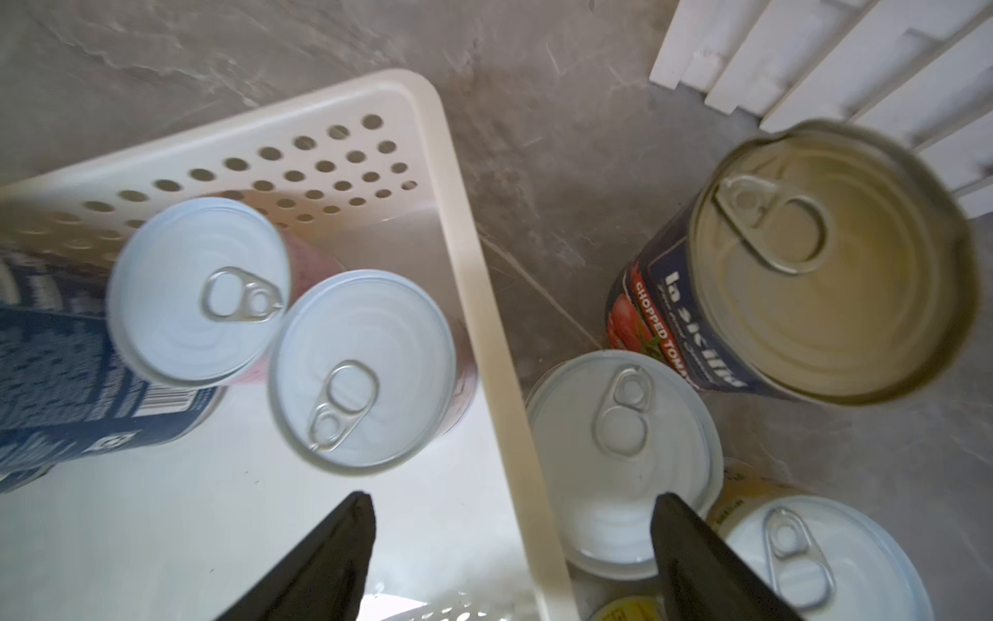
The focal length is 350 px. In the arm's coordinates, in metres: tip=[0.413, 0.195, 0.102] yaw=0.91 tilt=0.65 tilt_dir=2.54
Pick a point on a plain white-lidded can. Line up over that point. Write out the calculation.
Plain white-lidded can: pixel (622, 423)
Spot straight below the gripper: (511, 493)
Gap right in the picture ≈ 0.041 m
Gap up in the picture ≈ 0.018 m
Picture right, in the arm's axes = (cos(yaw), sin(yaw)) = (cos(0.91), sin(0.91)) = (0.614, 0.790)
Picture up, in the arm's axes = (-sin(yaw), cos(yaw)) = (-0.790, 0.614)
Move = gap right × picture right + gap up × picture up = 0.041 × (0.614, 0.790) + 0.018 × (-0.790, 0.614) = (0.011, 0.043) m
Goal = tip + move = (0.413, 0.195) + (0.011, 0.043) = (0.424, 0.238) m
Length of the move = √(0.011² + 0.043²) = 0.044 m
Already lined up (within 0.02 m)? 0.044 ≥ 0.02, so no
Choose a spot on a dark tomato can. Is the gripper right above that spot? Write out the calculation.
Dark tomato can: pixel (805, 285)
Spot straight below the gripper: (511, 493)
Gap right in the picture ≈ 0.078 m
Gap up in the picture ≈ 0.057 m
Picture right, in the arm's axes = (cos(yaw), sin(yaw)) = (cos(0.91), sin(0.91)) = (0.614, 0.790)
Picture up, in the arm's axes = (-sin(yaw), cos(yaw)) = (-0.790, 0.614)
Move = gap right × picture right + gap up × picture up = 0.078 × (0.614, 0.790) + 0.057 × (-0.790, 0.614) = (0.003, 0.097) m
Goal = tip + move = (0.413, 0.195) + (0.003, 0.097) = (0.416, 0.292) m
Length of the move = √(0.003² + 0.097²) = 0.097 m
Lined up (within 0.02 m)? 0.097 ≥ 0.02, so no
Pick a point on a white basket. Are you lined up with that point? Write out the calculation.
White basket: pixel (380, 210)
Spot straight below the gripper: (511, 493)
Gap right in the picture ≈ -0.080 m
Gap up in the picture ≈ 0.124 m
Picture right, in the arm's axes = (cos(yaw), sin(yaw)) = (cos(0.91), sin(0.91)) = (0.614, 0.790)
Picture up, in the arm's axes = (-sin(yaw), cos(yaw)) = (-0.790, 0.614)
Move = gap right × picture right + gap up × picture up = -0.080 × (0.614, 0.790) + 0.124 × (-0.790, 0.614) = (-0.147, 0.013) m
Goal = tip + move = (0.413, 0.195) + (-0.147, 0.013) = (0.266, 0.208) m
Length of the move = √((-0.147)² + 0.013²) = 0.148 m
Lined up (within 0.02 m)? 0.148 ≥ 0.02, so no
